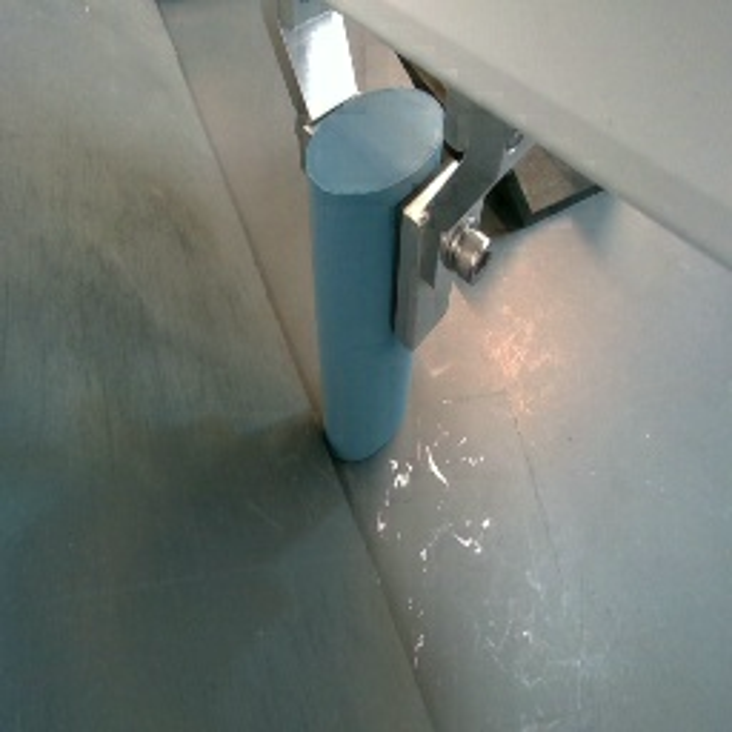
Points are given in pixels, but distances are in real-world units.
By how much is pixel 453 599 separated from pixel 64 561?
0.12 metres

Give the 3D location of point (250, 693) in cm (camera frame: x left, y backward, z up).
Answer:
(2.4, -10.0, -5.6)

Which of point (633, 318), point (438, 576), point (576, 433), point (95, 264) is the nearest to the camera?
point (95, 264)

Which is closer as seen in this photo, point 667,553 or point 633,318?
point 667,553

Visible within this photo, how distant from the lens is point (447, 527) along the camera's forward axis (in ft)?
0.56

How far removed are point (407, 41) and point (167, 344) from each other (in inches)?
3.97

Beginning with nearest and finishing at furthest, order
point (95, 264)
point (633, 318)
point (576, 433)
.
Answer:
point (95, 264), point (576, 433), point (633, 318)

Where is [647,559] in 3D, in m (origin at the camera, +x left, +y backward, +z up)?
(-0.110, -0.168, -0.055)

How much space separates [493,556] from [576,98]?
0.439 feet

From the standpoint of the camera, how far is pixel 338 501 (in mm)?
160

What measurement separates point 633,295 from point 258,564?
0.21m

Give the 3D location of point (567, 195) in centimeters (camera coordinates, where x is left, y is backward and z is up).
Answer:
(-12.0, -25.3, 7.3)

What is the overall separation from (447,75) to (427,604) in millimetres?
131

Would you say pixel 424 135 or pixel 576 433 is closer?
pixel 424 135

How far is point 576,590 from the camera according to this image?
162mm

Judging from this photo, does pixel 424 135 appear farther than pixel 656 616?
No

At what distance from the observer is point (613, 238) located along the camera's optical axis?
247 mm

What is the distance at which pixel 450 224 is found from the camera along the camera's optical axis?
0.11 metres

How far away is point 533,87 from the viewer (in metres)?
0.07

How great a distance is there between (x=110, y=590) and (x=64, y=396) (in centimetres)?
3.9

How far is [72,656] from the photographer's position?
81 mm

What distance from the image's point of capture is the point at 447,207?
10.9 centimetres

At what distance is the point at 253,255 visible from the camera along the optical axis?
9.26 inches
